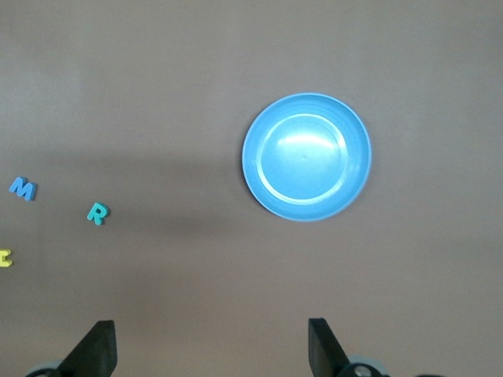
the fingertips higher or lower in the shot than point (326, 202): Lower.
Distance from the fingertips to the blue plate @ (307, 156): 40.5 centimetres.
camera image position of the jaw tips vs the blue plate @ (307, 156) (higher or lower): Lower.
